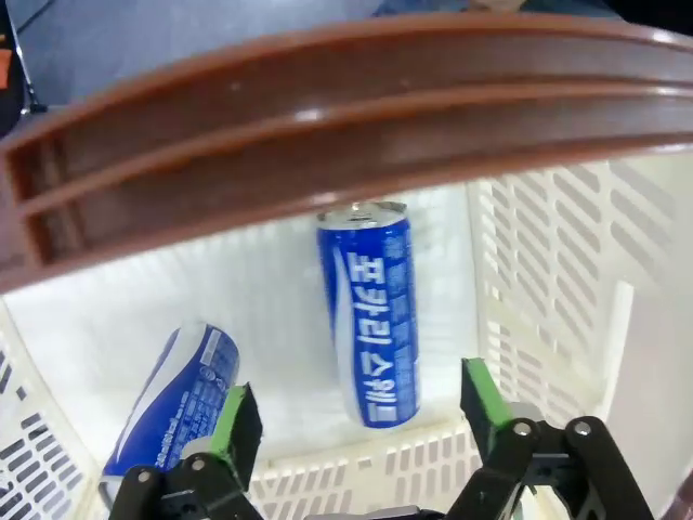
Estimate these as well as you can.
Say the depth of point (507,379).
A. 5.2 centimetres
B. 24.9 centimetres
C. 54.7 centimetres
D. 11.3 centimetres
B
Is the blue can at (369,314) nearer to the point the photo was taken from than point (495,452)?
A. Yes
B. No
B
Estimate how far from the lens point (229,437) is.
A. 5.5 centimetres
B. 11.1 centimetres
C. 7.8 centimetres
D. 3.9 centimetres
B
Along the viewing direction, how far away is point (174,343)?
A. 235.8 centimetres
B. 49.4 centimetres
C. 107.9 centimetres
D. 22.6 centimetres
D
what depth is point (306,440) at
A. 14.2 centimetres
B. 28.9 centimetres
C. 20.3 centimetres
B
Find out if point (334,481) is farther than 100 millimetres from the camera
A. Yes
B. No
A
